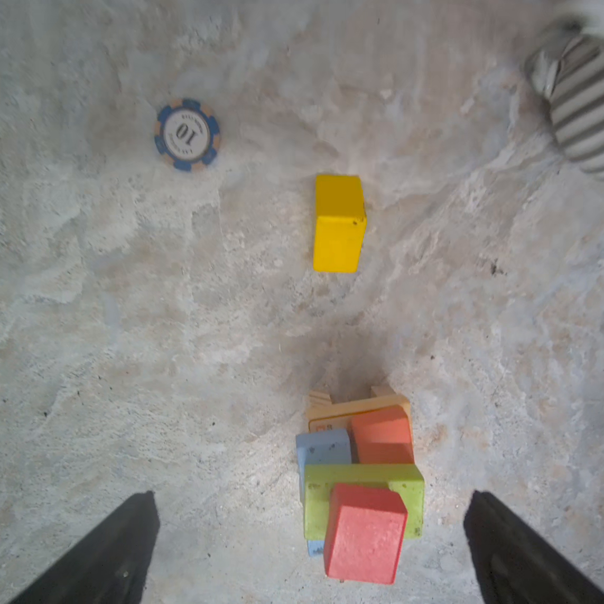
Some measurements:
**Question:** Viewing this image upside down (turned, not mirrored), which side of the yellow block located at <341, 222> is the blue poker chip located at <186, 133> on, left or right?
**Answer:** right

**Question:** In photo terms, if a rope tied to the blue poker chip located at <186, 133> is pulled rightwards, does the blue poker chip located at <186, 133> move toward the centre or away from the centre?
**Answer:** toward the centre

